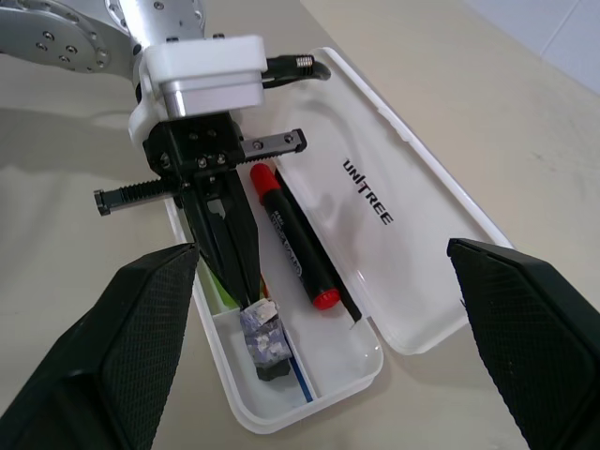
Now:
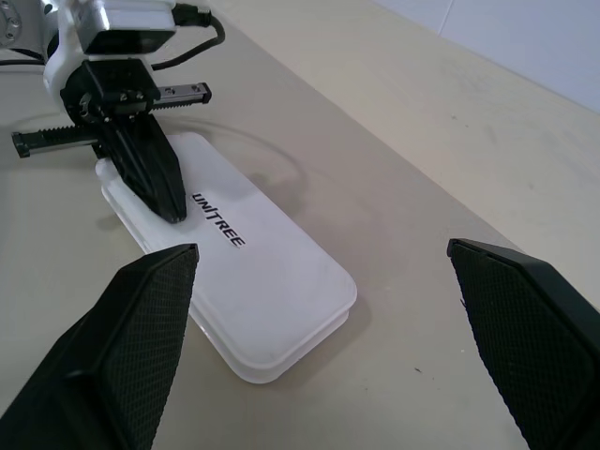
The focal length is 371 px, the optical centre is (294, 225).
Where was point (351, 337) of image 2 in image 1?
[372, 401]
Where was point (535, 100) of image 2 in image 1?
out of view
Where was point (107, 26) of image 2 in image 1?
moved
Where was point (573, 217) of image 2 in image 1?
out of view
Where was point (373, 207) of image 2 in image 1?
hidden
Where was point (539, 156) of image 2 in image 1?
out of view
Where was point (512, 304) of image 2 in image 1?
on the gripper
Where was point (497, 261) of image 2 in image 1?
on the gripper
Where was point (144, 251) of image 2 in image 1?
hidden
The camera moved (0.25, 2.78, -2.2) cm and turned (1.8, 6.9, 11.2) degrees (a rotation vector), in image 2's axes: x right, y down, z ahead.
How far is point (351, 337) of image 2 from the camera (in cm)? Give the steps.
Same point in image 1: (372, 401)
Lens distortion: small
Corrected for the turn = (372, 401) rotated by (-1.8, -6.9, -11.2) degrees = (361, 397)
Disparity in y = 397 − 337 = 60 px
Pixels from centre = 397 − 225 = 172 px
Depth = (focal length × move down − pixels from centre × move ahead) ÷ disparity = (371 × 2.78 − 172 × (-2.2)) ÷ 60 = (1031.38 − (-378.4)) ÷ 60 = 1409.78 ÷ 60 = 23.5 cm
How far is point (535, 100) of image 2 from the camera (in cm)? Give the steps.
Same point in image 1: out of view, so can't triangulate
Depth ≈ 54.6 cm
